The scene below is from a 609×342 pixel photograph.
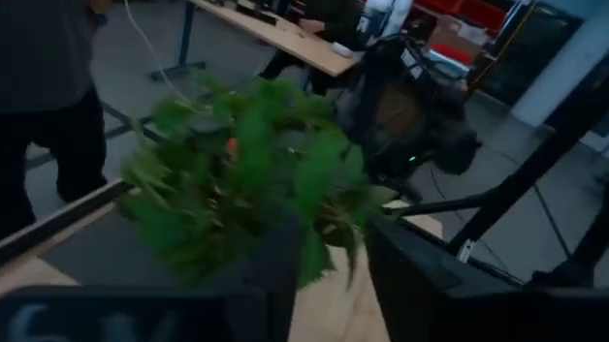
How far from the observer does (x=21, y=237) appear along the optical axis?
19.54 inches

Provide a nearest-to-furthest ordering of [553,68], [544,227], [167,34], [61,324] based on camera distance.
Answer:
[61,324] → [544,227] → [167,34] → [553,68]

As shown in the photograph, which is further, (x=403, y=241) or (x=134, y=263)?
(x=134, y=263)

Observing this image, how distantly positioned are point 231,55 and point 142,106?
68.07 inches

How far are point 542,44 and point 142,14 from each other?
6159mm

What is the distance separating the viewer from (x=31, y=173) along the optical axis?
164.0cm

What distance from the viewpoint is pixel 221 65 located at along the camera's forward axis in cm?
361.0

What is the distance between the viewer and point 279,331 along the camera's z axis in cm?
7.1

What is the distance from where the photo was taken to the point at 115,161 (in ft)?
6.410

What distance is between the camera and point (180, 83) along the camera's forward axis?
300.0cm

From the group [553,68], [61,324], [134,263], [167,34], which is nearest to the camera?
[61,324]

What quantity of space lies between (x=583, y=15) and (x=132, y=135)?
256.22 inches

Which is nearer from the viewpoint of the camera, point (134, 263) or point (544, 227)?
point (134, 263)

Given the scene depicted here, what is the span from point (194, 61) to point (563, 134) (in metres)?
3.471

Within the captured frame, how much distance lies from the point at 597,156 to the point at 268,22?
6.433 metres

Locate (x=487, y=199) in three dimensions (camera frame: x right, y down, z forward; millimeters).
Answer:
(436, 67, 737)

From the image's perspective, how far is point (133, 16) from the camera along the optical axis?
383.7 cm

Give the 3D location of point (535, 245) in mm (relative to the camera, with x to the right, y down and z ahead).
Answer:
(2242, 724, 2971)

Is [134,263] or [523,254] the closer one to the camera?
[134,263]

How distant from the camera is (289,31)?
2.669 m

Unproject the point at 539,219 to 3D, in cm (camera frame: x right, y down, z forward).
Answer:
(266.0, 54.9, 347.1)

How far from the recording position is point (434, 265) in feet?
0.222
